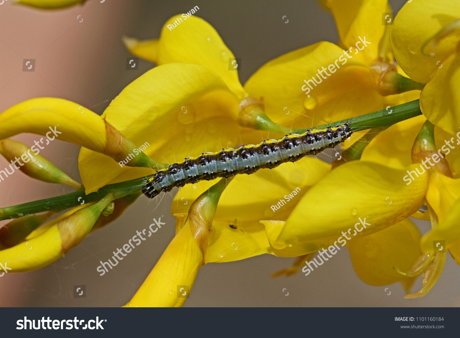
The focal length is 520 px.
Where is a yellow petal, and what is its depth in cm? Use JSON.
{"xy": [167, 120], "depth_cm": 5.9}
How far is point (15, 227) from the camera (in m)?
0.061
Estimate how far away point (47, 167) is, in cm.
6.0
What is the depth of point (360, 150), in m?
0.062
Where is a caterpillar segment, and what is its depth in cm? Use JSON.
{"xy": [245, 159], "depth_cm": 6.1}
